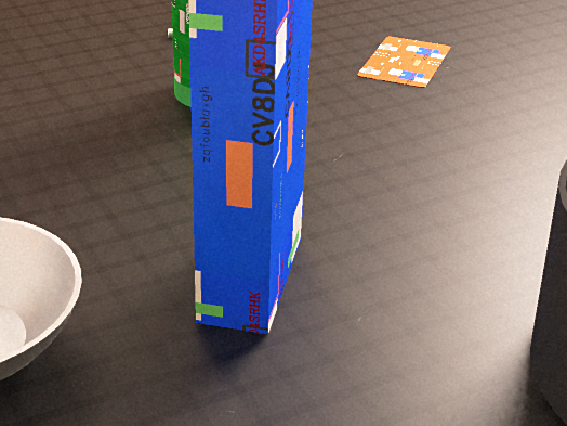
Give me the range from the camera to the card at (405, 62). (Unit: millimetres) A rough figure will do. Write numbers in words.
Seven hundred ninety-seven millimetres.
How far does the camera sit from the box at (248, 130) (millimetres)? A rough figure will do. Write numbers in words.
Four hundred forty-seven millimetres.
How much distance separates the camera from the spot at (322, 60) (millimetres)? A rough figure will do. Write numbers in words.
Seven hundred ninety-nine millimetres.
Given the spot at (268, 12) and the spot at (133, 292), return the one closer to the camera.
The spot at (268, 12).
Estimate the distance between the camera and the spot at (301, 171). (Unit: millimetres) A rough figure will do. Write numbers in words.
Five hundred forty-six millimetres.
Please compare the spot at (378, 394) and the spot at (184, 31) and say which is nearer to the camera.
The spot at (378, 394).
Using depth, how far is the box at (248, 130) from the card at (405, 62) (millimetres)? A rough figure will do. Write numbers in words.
Three hundred seventy-seven millimetres.
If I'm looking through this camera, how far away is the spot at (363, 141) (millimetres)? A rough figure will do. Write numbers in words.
Six hundred eighty-five millimetres.
